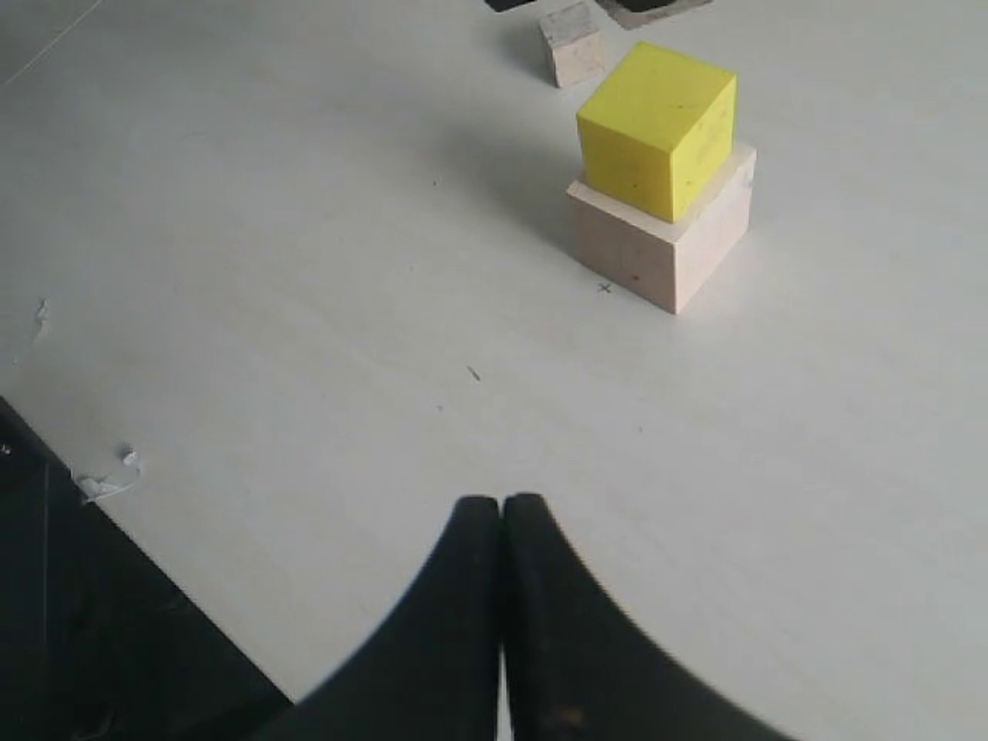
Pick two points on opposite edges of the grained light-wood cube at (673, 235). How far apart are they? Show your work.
True span ≈ 11.1 cm
Opposite edges: (578, 257), (748, 219)
Apparent span = √((748 − 578)² + (257 − 219)²) = 174 px
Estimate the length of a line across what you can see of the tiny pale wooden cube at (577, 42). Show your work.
True span ≈ 4.3 cm
Opposite edges: (546, 54), (600, 34)
Apparent span = √((600 − 546)² + (54 − 34)²) = 58 px
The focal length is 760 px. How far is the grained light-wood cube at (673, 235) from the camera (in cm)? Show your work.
Depth = focal length × true span ÷ apparent span = 760 × 11.1 ÷ 174 = 48.5 cm
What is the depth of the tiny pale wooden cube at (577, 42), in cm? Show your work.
Depth = focal length × true span ÷ apparent span = 760 × 4.3 ÷ 58 = 56.3 cm
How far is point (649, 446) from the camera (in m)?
0.46
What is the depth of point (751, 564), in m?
0.41
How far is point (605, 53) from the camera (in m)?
0.62
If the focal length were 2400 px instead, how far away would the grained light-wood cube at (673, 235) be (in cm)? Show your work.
Depth = focal length × true span ÷ apparent span = 2400 × 11.1 ÷ 174 = 153.1 cm
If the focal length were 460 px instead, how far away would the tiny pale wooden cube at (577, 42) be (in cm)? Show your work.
Depth = focal length × true span ÷ apparent span = 460 × 4.3 ÷ 58 = 34.1 cm
